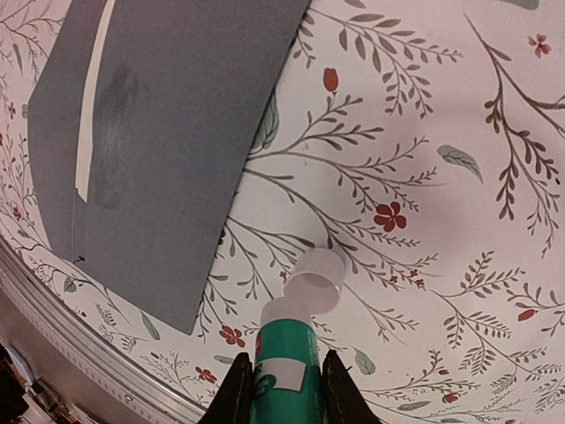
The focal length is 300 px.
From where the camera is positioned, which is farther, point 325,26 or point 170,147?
point 170,147

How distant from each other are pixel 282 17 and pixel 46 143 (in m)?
0.171

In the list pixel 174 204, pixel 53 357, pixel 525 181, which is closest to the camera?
pixel 525 181

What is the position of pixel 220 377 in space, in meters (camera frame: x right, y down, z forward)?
(-0.048, 0.127, 0.202)

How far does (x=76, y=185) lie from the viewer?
0.544ft

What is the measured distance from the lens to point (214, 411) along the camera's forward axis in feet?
0.194

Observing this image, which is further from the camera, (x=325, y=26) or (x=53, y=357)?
(x=53, y=357)

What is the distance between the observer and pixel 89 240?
0.170 meters

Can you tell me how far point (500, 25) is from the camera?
8.2 centimetres

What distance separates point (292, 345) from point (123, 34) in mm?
149

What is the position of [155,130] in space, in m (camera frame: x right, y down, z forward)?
(-0.059, -0.037, 0.128)

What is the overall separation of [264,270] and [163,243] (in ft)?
0.190

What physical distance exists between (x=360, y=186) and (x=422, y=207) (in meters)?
0.028

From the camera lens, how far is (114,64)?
0.116 metres

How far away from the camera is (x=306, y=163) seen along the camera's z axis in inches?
4.96

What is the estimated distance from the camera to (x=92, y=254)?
0.176m

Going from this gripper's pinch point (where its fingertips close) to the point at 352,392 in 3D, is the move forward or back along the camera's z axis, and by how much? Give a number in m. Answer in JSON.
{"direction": "back", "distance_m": 0.028}

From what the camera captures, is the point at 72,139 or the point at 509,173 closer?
the point at 509,173

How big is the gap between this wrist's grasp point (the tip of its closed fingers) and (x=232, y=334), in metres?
0.094

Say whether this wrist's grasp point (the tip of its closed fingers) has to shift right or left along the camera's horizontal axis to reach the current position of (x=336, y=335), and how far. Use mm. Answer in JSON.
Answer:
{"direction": "right", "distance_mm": 28}

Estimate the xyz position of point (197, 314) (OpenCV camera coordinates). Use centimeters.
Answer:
(-5.5, 6.7, 17.9)

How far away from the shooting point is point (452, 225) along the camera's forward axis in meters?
0.118

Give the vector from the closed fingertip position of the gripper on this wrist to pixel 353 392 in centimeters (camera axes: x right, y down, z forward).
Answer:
(1.6, -0.6, -2.8)

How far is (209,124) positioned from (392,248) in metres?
0.098

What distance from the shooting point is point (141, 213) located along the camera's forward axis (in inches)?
5.91

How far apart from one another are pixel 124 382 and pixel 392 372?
28.1 cm

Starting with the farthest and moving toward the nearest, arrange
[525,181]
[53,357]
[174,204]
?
[53,357]
[174,204]
[525,181]
